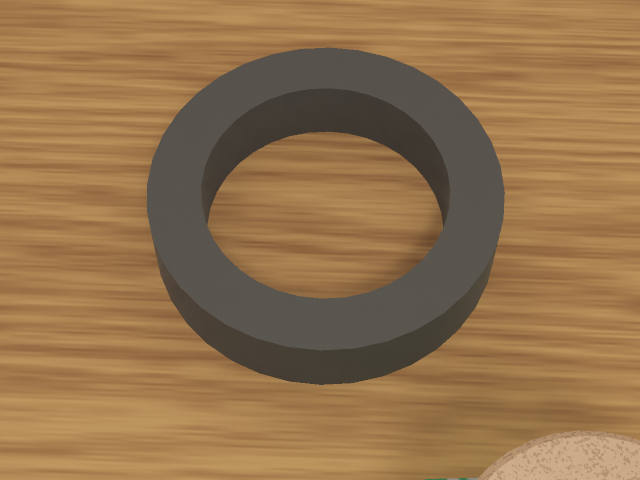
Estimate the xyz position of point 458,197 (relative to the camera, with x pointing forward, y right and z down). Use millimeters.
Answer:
(386, 42, -13)

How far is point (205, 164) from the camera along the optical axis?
39.2 cm

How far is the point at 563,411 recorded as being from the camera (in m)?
0.38

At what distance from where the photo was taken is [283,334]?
1.191 ft

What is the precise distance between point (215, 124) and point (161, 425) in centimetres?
9.5

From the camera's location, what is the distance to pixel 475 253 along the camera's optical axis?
0.38 meters

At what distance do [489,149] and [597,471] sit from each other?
0.495 ft

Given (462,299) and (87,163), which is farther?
(87,163)

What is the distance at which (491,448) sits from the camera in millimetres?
371

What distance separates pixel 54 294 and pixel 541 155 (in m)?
0.17

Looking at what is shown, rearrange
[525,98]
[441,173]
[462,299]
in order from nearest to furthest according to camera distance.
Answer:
[462,299] → [441,173] → [525,98]

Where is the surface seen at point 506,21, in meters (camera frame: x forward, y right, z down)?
(0.452, 0.066, -0.078)

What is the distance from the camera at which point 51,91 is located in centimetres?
43.7

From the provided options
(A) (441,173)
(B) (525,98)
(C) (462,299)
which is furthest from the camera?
(B) (525,98)

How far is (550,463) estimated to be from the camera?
26.6cm

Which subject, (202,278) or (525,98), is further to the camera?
(525,98)

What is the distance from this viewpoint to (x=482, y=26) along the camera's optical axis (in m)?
0.45

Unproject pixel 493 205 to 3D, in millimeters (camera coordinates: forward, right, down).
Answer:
(385, 52, -10)

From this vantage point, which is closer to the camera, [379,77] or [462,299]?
[462,299]

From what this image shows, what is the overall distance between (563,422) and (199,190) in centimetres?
12.9

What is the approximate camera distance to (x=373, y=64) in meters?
0.41

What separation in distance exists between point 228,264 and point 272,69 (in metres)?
0.07

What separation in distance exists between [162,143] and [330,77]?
0.06 metres
